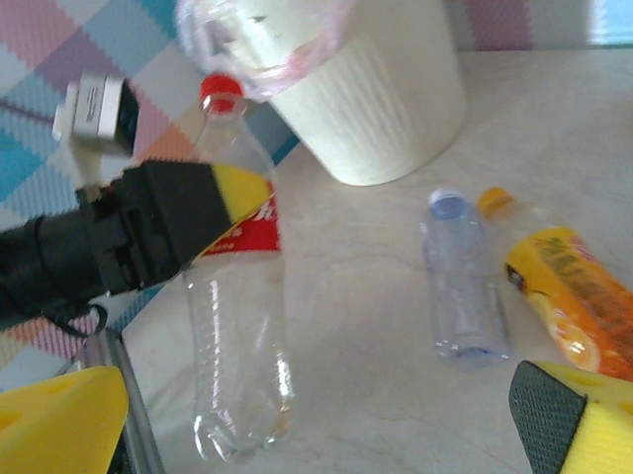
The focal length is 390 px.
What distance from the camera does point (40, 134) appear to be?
1.801 ft

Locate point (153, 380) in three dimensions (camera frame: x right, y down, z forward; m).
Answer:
(-0.219, 0.197, 0.534)

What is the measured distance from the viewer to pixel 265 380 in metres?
0.223

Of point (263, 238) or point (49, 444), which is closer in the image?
point (49, 444)

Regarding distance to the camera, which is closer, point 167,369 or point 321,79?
point 321,79

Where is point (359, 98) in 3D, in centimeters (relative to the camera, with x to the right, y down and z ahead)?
(5.1, -15.1, 41.7)

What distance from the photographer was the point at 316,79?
0.398 meters

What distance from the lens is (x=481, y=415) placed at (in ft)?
0.986

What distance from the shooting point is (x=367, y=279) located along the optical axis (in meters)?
0.440

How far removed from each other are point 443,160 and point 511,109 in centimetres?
10.3

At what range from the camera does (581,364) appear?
9.70 inches

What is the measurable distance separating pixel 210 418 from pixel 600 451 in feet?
0.633

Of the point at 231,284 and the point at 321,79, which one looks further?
the point at 321,79

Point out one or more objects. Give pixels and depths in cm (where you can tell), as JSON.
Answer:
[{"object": "red-capped clear bottle", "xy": [242, 326]}, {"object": "bin", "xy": [396, 109], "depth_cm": 43.3}]

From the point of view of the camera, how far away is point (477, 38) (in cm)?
57.6

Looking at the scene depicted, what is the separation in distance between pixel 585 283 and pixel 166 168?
10.87 inches

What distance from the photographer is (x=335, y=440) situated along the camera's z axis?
35.0 centimetres

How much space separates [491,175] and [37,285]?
1.403ft
